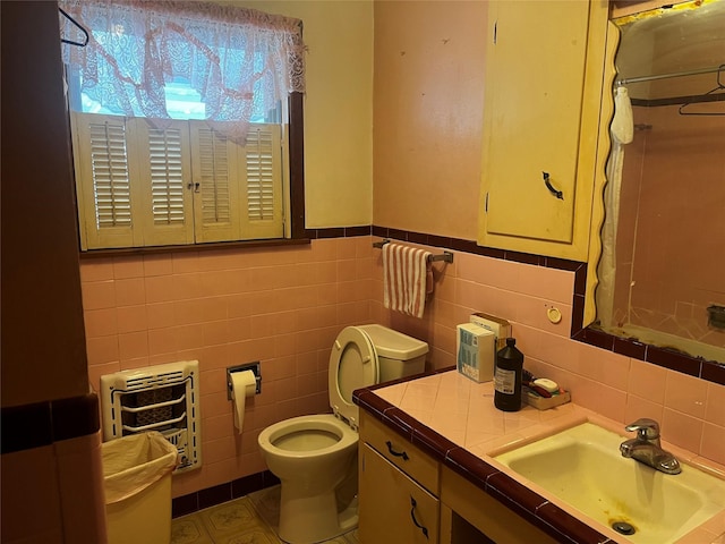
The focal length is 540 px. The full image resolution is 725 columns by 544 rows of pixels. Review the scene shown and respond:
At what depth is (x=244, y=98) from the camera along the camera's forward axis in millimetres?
2328

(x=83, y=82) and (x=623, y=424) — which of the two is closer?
(x=623, y=424)

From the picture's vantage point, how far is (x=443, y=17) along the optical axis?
2.21 m

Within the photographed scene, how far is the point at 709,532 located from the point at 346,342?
158cm

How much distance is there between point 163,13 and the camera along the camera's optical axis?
6.93ft

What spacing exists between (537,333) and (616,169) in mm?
617

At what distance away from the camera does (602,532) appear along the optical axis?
1.15m

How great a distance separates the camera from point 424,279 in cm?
233

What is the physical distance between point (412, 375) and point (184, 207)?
121 cm

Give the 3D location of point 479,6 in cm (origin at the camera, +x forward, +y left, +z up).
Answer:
(204, -44, 101)

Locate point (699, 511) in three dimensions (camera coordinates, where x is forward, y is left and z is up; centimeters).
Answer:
(128, -80, -57)

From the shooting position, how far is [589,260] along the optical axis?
5.67ft

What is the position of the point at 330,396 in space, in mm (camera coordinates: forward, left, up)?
(2584, 155, -596)

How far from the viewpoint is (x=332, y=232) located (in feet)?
8.82

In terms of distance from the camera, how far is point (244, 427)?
2594mm

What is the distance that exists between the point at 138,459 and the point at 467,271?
1.57 m

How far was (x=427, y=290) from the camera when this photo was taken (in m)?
2.40

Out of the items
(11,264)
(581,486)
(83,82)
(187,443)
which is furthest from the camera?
(187,443)

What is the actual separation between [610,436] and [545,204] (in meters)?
0.77

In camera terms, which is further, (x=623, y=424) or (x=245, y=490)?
(x=245, y=490)

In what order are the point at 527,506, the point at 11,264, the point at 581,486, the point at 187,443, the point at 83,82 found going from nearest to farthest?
1. the point at 11,264
2. the point at 527,506
3. the point at 581,486
4. the point at 83,82
5. the point at 187,443

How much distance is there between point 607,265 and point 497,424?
63 centimetres

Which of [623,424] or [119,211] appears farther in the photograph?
[119,211]
